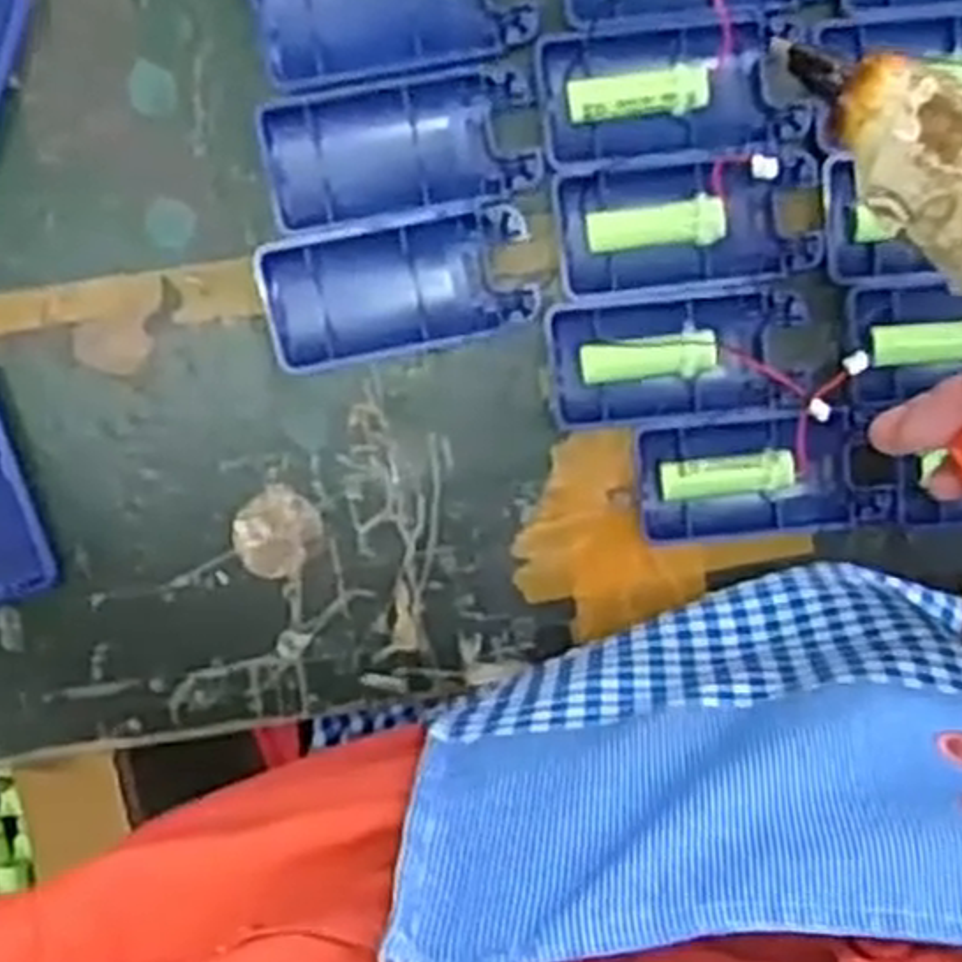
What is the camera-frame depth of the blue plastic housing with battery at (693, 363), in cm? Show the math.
Opposite edges: (549, 372), (839, 343)
True span across the line of sight ≈ 10.2 cm
Span in the image = √((839 − 549)² + (372 − 343)²) = 291 px
Focal length ≈ 1330 px
Distance = focal length × true span ÷ span in the image = 1330 × 10.2 ÷ 291 = 46.6 cm
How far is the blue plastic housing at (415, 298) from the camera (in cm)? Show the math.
Opposite edges: (258, 289), (525, 241)
True span across the line of sight ≈ 9.5 cm
Span in the image = √((525 − 258)² + (289 − 241)²) = 271 px
Distance = focal length × true span ÷ span in the image = 1330 × 9.5 ÷ 271 = 46.6 cm
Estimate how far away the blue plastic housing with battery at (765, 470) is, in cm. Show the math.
Opposite edges: (637, 496), (891, 474)
True span across the line of sight ≈ 9.3 cm
Span in the image = √((891 − 637)² + (496 − 474)²) = 255 px
Distance = focal length × true span ÷ span in the image = 1330 × 9.3 ÷ 255 = 48.5 cm
